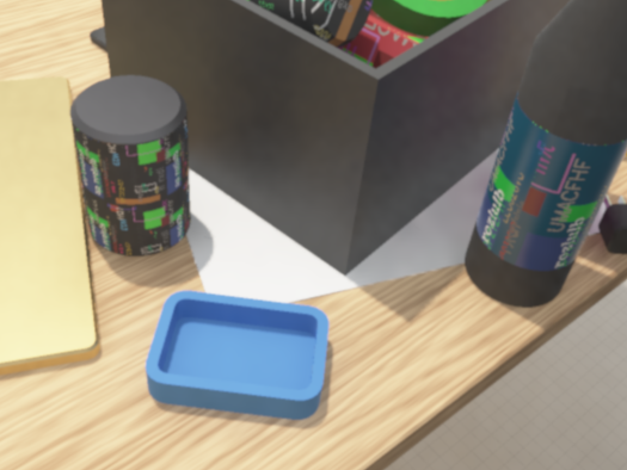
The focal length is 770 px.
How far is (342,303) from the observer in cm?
54.2

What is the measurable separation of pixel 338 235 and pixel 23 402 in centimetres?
22.8

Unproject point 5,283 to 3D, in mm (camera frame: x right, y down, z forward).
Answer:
(-204, 32, 515)

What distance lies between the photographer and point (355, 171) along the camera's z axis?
49.3cm

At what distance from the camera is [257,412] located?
47.1cm

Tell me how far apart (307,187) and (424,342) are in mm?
134

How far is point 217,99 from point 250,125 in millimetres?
33

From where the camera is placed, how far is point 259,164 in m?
0.559

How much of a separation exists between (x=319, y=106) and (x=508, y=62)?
7.40 inches

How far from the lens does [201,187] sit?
614 mm

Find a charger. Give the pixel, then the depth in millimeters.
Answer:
[621, 227], 578 millimeters

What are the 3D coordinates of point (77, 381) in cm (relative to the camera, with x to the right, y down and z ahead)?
(-14.6, 9.1, 48.0)

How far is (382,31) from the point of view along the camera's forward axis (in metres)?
0.568

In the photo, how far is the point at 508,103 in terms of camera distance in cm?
64.0

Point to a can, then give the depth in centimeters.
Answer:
(133,164), 49.1 centimeters

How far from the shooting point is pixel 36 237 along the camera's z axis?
0.546m

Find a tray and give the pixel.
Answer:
[238, 354]
